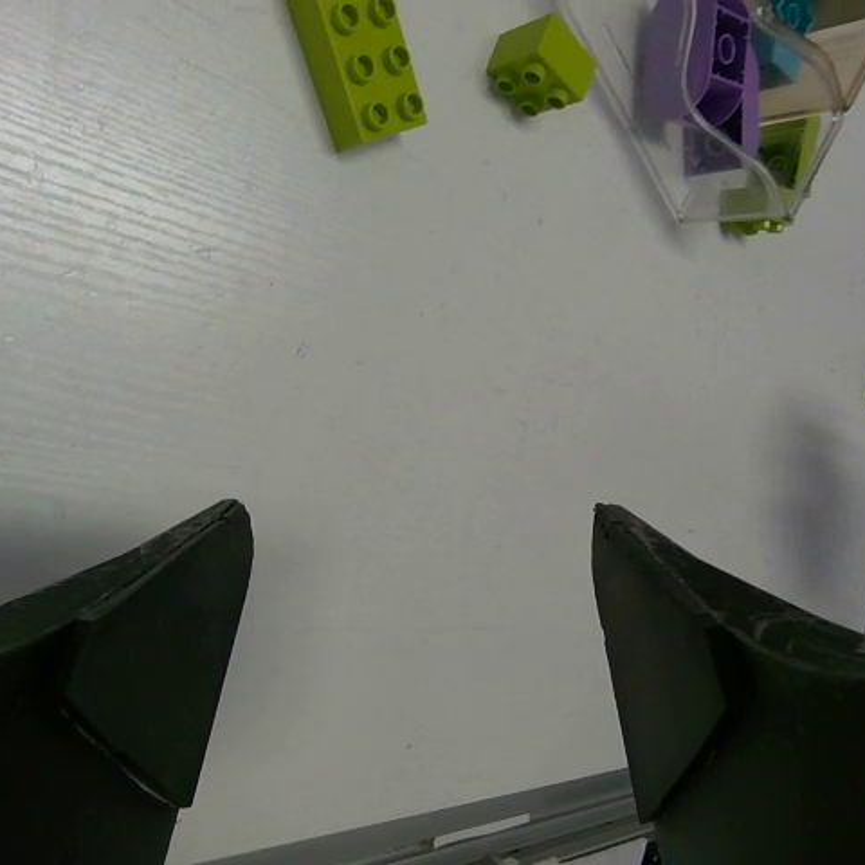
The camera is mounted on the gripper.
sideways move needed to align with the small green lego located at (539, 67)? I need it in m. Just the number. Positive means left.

-0.043

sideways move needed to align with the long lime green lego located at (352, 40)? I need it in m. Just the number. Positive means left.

0.028

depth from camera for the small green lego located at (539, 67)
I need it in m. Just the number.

0.286

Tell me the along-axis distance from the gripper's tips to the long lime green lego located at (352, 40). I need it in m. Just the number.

0.178

